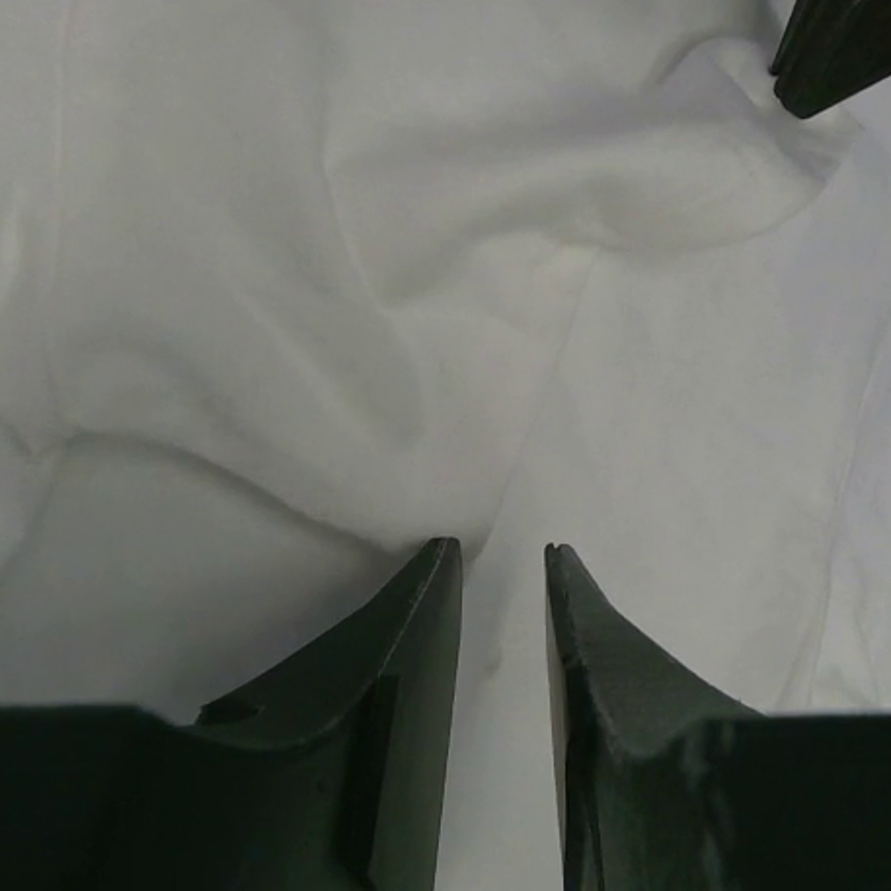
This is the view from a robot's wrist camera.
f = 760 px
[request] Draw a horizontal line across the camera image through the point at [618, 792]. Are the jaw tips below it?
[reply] no
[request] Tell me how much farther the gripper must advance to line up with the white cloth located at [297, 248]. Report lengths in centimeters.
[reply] 4 centimeters
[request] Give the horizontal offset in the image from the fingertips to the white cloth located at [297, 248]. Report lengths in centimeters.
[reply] 4 centimeters left
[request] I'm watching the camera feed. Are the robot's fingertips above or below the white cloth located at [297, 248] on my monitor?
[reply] below
